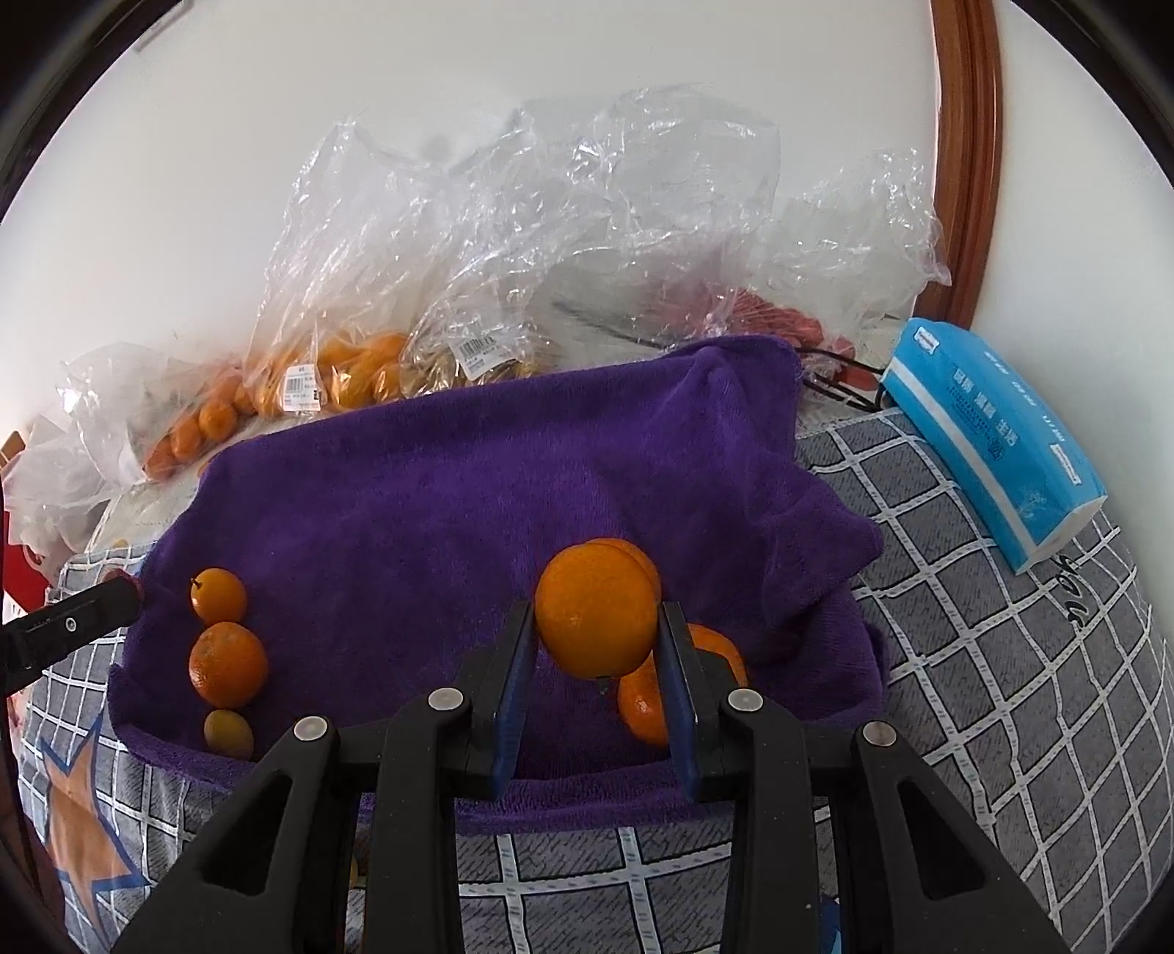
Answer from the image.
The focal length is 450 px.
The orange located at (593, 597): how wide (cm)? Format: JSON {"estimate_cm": 3.0}
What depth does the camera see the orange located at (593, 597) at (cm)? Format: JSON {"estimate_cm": 10.4}
